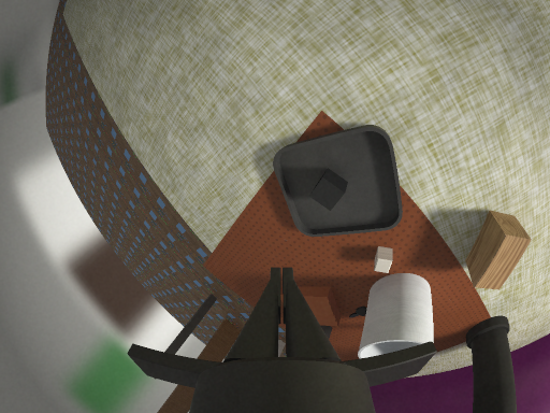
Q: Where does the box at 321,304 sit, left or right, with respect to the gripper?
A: Right, judging by the image.
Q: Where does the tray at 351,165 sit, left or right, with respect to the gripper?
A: Right, judging by the image.
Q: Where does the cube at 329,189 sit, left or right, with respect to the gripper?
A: Right, judging by the image.
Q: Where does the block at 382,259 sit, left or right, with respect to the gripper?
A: Right, judging by the image.
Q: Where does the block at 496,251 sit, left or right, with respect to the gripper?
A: Right, judging by the image.
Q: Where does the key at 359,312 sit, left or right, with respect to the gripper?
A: Right, judging by the image.
